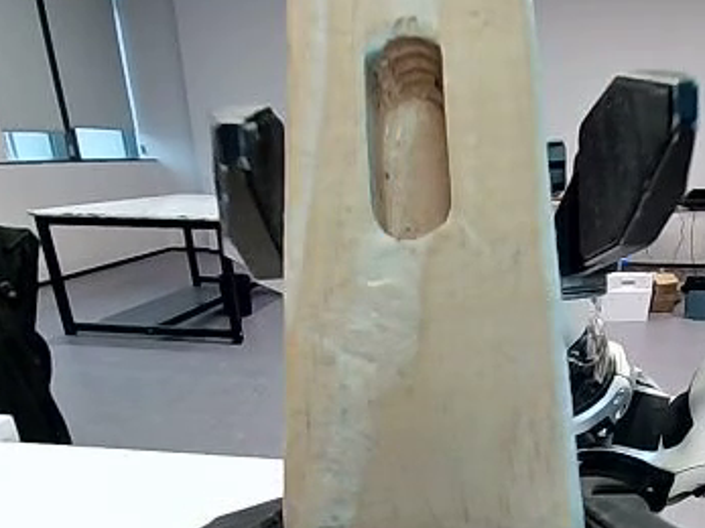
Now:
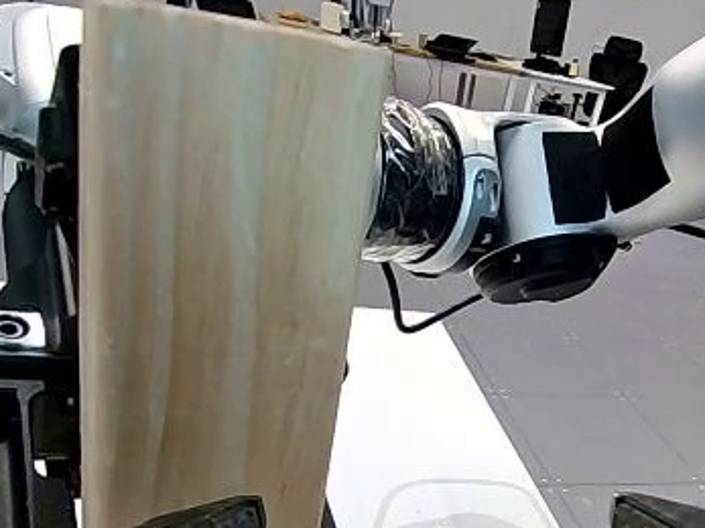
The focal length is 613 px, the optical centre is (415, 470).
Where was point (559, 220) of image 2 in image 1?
[651, 442]
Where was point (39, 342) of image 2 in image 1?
out of view
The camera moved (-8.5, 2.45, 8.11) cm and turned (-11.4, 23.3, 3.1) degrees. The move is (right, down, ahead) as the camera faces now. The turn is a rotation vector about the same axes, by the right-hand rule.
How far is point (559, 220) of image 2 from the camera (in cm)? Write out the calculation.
In image 1: (651, 442)
Lens distortion: small
Corrected for the turn = (651, 442) rotated by (11.4, -23.3, -3.1) degrees = (388, 316)
Disparity in x = 388 - 559 = -171 px
Pixels from centre = 388 - 415 = -27 px
Depth = (focal length * move right - pixels from centre * move ahead) / disparity = (613 * (-8.5) - (-27) * 8.11) / (-171) = (-5210.5 - (-218.97)) / (-171) = -4991.53 / (-171) = 29.2 cm
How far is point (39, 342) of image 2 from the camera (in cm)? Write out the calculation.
In image 1: out of view, so can't triangulate
Depth by eye ≈ 13.6 cm
